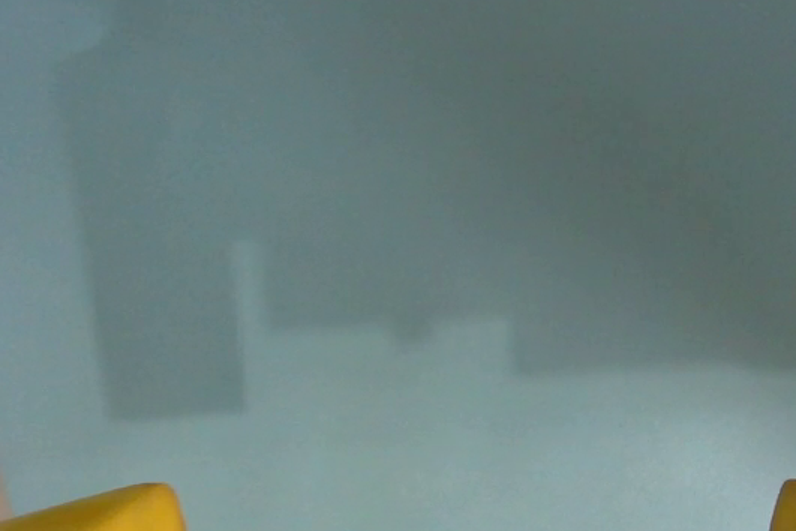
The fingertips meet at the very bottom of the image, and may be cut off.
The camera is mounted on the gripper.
fingers to the paper at pixel (480, 155) forward along the approach axis (inches) = 1.6
claw alignment to the paper at pixel (480, 155) (inches; count right and up as positive) = [+0.0, +1.9]
